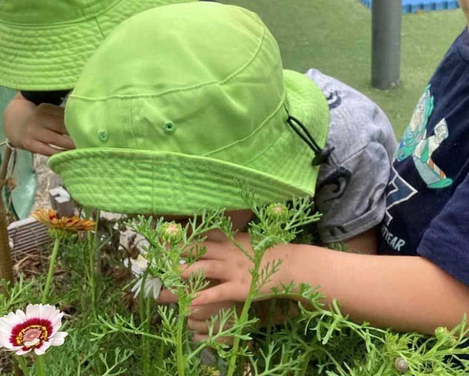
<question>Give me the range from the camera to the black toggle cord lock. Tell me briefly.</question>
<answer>891 millimetres or so.</answer>
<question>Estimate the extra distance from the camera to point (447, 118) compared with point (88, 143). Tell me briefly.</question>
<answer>By about 176 millimetres.</answer>
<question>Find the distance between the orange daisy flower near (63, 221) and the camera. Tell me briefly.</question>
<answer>854 millimetres, roughly.</answer>
